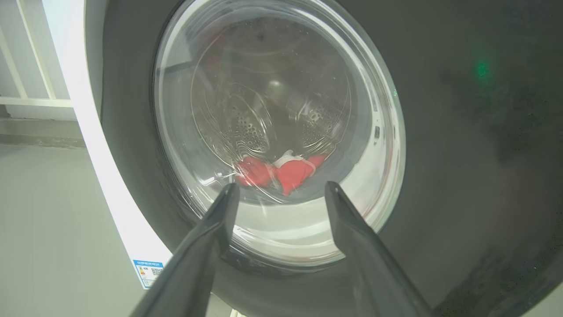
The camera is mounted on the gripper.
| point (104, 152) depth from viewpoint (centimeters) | 34.8 |
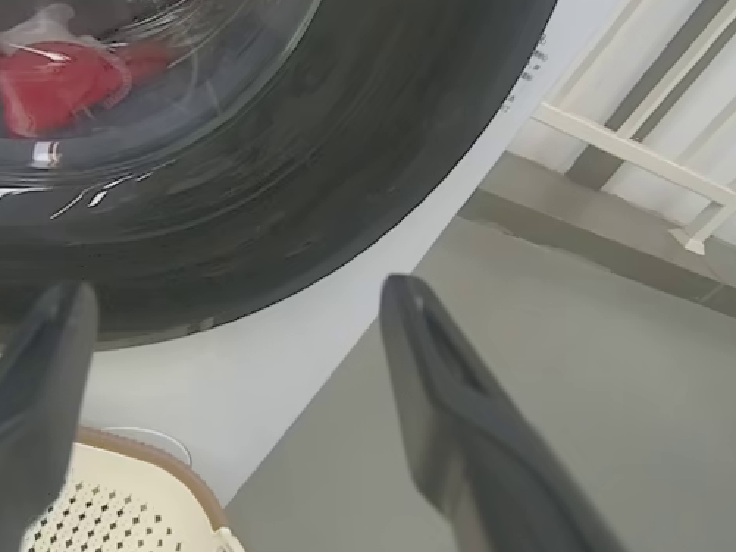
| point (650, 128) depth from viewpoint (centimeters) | 164.0 |
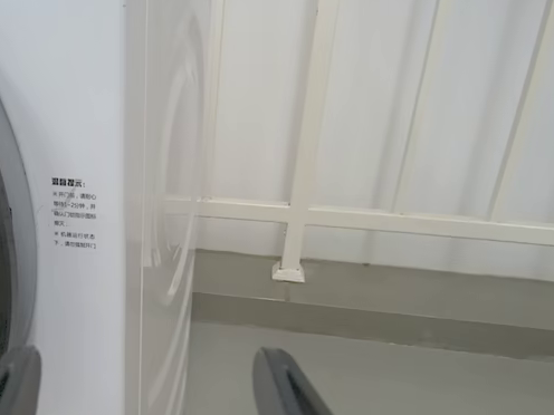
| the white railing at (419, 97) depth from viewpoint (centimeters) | 137.1 |
